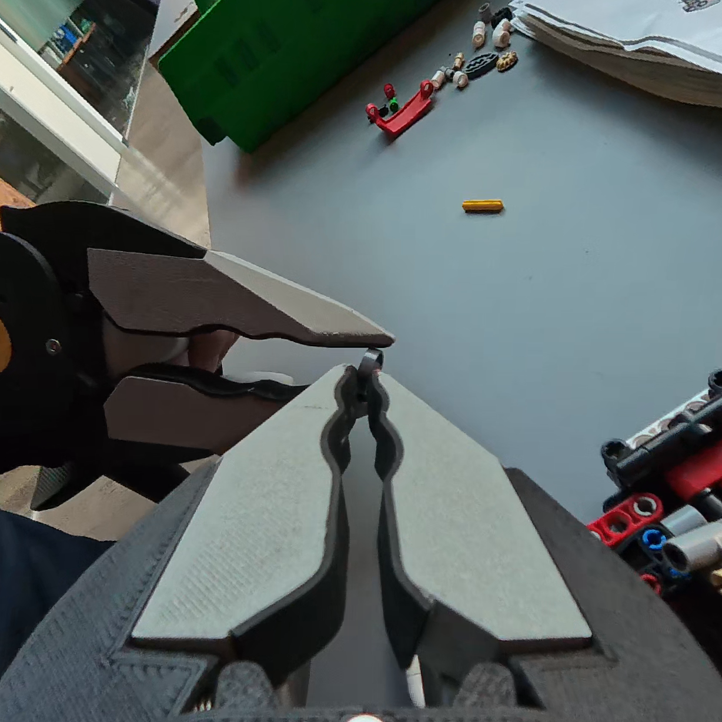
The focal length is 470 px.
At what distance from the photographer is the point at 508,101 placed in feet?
0.987

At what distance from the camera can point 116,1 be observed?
18.274ft

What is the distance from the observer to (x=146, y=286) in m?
0.157

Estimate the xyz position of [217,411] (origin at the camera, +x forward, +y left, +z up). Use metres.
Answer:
(0.161, 0.049, -0.019)

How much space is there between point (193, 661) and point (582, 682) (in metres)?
0.050

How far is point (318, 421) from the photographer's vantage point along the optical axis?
10.8cm

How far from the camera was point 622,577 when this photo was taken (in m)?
0.069

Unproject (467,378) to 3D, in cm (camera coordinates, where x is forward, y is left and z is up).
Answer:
(20.5, -4.6, -1.0)

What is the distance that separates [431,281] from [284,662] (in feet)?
0.694

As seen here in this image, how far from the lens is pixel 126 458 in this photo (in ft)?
0.566

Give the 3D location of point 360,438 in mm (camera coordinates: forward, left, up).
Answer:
(220, 0, -39)

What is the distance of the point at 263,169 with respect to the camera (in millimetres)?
468

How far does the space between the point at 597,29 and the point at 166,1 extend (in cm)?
90.1

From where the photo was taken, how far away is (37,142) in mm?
4083

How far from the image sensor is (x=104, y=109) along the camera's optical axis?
5.194 meters
